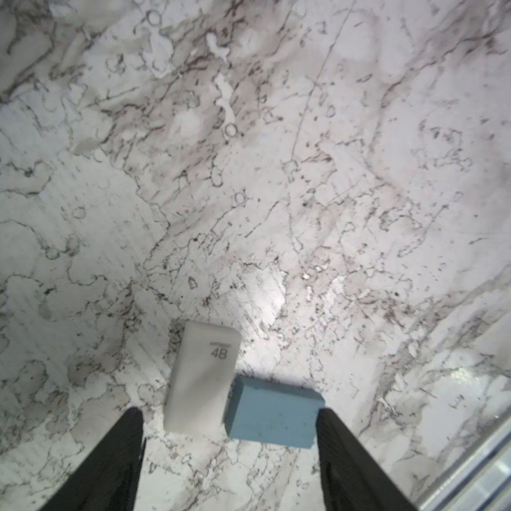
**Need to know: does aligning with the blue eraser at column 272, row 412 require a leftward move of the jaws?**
no

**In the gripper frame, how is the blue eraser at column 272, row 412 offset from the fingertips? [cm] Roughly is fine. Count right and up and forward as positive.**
2, -3, 2

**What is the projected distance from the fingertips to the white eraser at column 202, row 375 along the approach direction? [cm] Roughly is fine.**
2

